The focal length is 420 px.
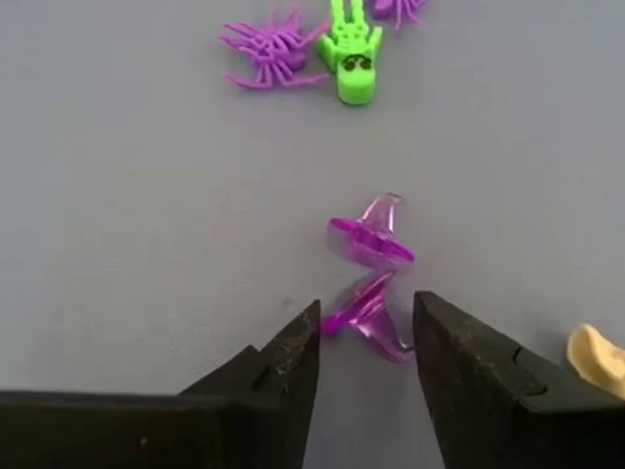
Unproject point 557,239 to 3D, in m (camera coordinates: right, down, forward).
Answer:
(0.070, 0.001, 0.118)

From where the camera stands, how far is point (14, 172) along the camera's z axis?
11.8 centimetres

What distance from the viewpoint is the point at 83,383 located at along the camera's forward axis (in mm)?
101

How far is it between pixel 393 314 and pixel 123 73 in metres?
0.109

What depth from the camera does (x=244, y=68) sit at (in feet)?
0.439

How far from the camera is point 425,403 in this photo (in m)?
0.102

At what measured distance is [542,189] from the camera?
12.4 centimetres

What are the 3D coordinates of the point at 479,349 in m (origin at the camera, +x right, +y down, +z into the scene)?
(0.029, 0.020, 0.072)

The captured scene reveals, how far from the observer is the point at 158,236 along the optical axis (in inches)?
4.49

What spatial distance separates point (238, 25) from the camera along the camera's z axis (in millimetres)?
133

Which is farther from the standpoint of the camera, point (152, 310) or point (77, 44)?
point (77, 44)

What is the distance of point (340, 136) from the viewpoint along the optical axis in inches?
5.00

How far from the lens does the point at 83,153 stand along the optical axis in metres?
0.121

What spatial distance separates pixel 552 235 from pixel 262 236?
8.2 centimetres

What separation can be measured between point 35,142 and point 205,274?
64 millimetres

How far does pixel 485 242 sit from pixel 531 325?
0.025m

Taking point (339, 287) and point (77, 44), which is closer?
point (339, 287)

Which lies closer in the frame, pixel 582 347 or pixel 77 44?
pixel 582 347

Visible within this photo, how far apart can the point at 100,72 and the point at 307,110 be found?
6.5cm

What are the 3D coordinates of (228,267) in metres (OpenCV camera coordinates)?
(-0.022, 0.009, 0.112)

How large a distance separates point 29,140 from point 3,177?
1.3 centimetres
